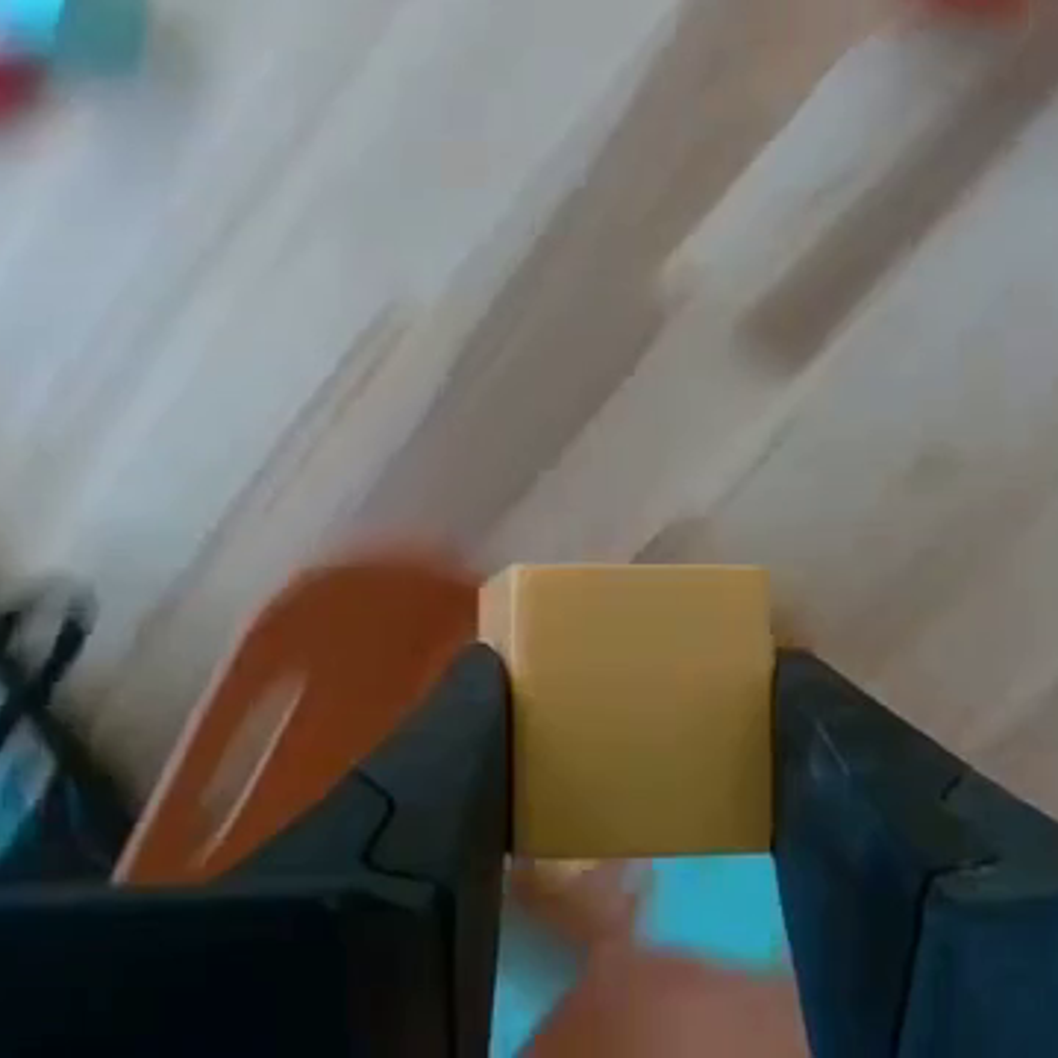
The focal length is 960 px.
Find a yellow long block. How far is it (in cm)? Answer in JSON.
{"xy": [636, 645], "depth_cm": 9.7}
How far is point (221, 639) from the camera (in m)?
0.292
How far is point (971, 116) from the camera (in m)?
0.219
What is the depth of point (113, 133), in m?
0.305
